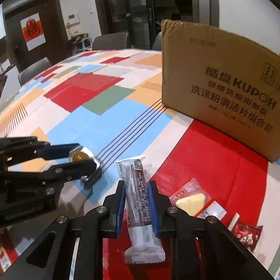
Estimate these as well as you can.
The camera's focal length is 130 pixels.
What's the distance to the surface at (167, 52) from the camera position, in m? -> around 0.155 meters
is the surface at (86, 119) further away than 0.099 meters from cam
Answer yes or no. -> yes
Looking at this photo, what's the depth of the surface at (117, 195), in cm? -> around 9.3 centimeters
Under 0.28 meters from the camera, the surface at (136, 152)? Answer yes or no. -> yes
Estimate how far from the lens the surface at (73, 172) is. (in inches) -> around 4.5 inches
